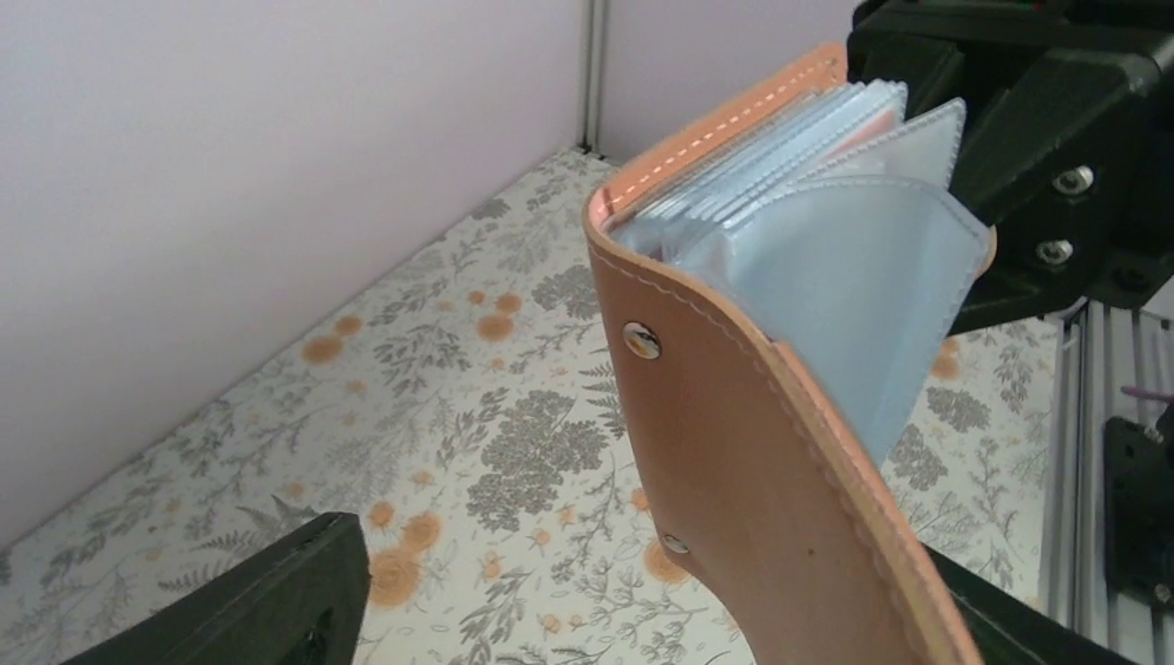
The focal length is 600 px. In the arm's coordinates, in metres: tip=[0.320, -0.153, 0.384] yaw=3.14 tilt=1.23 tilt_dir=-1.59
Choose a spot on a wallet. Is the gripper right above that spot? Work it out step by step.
Wallet: at (792, 252)
Spot straight below the gripper: below the picture
Gap right in the picture ~ 0.029 m
Gap up in the picture ~ 0.033 m
Picture right, in the arm's axes = (cos(yaw), sin(yaw)) = (cos(3.14), sin(3.14)) = (-1.000, 0.002)
Picture up, in the arm's axes = (-sin(yaw), cos(yaw)) = (-0.002, -1.000)
Move = gap right * picture right + gap up * picture up = 0.029 * (-1.000, 0.002) + 0.033 * (-0.002, -1.000) = (-0.029, -0.033) m
Goal = tip + move = (0.320, -0.153) + (-0.029, -0.033) = (0.291, -0.186) m
Distance to move = sqrt((-0.029)**2 + (-0.033)**2) = 0.044 m
Lined up (within 0.02 m)? 0.044 >= 0.02, so no
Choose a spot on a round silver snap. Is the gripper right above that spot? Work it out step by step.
Round silver snap: at (641, 342)
Spot straight below the gripper: below the picture
Gap right in the picture ~ 0.005 m
Gap up in the picture ~ 0.020 m
Picture right, in the arm's axes = (cos(yaw), sin(yaw)) = (cos(3.14), sin(3.14)) = (-1.000, 0.002)
Picture up, in the arm's axes = (-sin(yaw), cos(yaw)) = (-0.002, -1.000)
Move = gap right * picture right + gap up * picture up = 0.005 * (-1.000, 0.002) + 0.020 * (-0.002, -1.000) = (-0.005, -0.020) m
Goal = tip + move = (0.320, -0.153) + (-0.005, -0.020) = (0.315, -0.173) m
Distance to move = sqrt((-0.005)**2 + (-0.020)**2) = 0.021 m
Lined up (within 0.02 m)? 0.021 >= 0.02, so no
